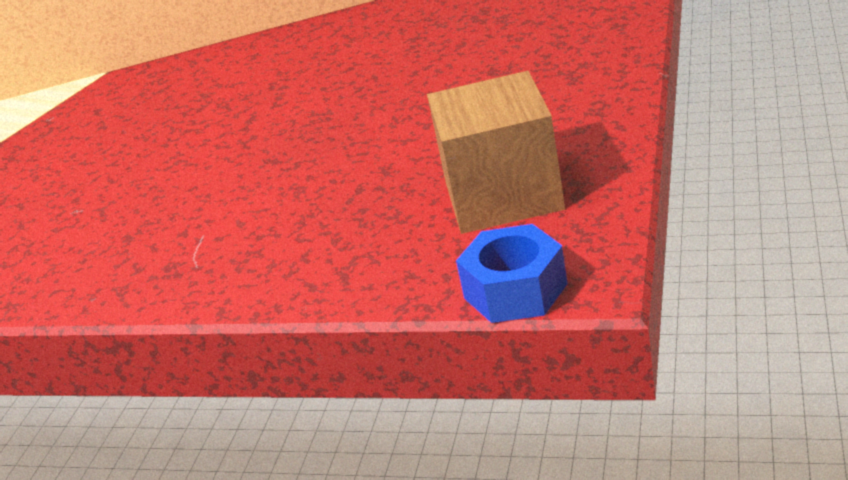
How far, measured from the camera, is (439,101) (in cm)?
34.4

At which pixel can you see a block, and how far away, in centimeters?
(497,151), 32.6 centimeters

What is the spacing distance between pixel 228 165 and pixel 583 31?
154 millimetres

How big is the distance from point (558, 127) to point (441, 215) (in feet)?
0.203

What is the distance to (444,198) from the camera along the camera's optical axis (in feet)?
1.180

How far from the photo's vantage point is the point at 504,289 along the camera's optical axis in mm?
294

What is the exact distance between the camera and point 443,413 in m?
1.417

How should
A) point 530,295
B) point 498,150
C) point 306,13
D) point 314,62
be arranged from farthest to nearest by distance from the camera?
point 306,13, point 314,62, point 498,150, point 530,295

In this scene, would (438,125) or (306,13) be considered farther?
(306,13)

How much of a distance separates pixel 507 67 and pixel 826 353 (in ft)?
3.522

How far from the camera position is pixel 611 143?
36.8cm

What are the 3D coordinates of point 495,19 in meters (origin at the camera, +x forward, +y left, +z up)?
(0.474, -0.031, 0.095)

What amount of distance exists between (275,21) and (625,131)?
0.208 metres

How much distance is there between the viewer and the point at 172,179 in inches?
16.06

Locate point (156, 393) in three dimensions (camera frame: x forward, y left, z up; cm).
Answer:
(34.6, 8.5, -4.9)

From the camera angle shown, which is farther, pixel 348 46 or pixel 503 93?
pixel 348 46

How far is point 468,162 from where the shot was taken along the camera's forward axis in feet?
1.073

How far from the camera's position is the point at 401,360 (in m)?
0.315
